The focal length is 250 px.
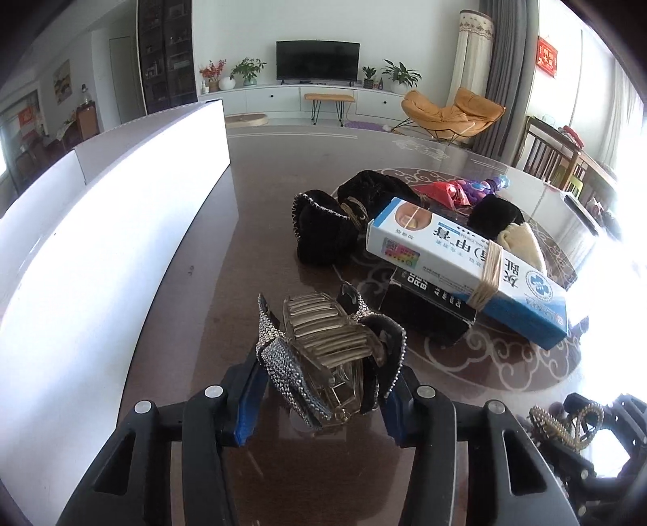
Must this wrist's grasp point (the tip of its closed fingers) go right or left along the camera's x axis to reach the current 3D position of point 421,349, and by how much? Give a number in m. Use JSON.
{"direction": "right", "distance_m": 0.067}

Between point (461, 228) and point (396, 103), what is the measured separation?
2765 mm

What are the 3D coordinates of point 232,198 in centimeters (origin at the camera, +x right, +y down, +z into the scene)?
(-9.2, -9.1, 24.9)

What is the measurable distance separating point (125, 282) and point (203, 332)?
0.061m

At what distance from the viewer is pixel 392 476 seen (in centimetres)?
9.6

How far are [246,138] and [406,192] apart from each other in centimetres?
35.8

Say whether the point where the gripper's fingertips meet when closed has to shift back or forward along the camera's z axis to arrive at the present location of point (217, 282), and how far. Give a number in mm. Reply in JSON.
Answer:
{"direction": "forward", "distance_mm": 44}

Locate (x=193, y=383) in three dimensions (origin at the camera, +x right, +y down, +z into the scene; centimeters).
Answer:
(-7.4, 6.0, 12.6)

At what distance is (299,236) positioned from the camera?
0.179m

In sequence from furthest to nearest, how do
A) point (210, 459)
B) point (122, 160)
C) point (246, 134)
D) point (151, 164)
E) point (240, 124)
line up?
point (240, 124) → point (246, 134) → point (151, 164) → point (122, 160) → point (210, 459)

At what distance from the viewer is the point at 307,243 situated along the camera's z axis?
17.5 cm

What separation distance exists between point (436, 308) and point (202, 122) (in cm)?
25.9

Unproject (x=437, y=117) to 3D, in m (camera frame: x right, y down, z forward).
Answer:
(0.893, -1.219, 1.396)

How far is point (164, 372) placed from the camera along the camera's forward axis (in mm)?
127

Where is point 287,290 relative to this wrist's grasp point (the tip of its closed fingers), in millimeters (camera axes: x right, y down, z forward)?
(-21, -29, 41)

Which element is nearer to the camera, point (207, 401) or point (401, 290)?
point (207, 401)

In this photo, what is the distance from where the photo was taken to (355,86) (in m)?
2.073

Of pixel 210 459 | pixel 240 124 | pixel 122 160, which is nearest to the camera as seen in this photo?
pixel 210 459

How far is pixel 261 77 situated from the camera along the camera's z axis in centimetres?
203.0

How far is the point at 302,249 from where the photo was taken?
18.1 cm

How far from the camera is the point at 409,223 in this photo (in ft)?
0.451

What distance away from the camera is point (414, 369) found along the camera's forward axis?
136mm

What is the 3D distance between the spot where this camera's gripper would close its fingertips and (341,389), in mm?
46

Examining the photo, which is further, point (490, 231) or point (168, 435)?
point (490, 231)

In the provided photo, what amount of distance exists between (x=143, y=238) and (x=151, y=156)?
5.7cm

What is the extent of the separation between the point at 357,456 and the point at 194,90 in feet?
11.037

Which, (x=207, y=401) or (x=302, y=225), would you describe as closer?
(x=207, y=401)
